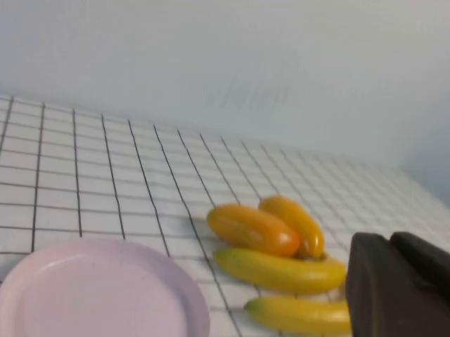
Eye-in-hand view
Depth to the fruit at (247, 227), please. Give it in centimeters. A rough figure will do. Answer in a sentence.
From where the picture was taken, the fruit at (247, 227) is about 51 cm away.
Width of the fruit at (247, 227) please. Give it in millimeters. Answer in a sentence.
Edge to edge, the fruit at (247, 227) spans 47 mm.
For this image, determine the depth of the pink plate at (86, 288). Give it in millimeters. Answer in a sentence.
Seen from the camera, the pink plate at (86, 288) lies at a depth of 410 mm.
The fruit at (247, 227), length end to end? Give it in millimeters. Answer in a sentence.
The object referred to as the fruit at (247, 227) is roughly 119 mm long.
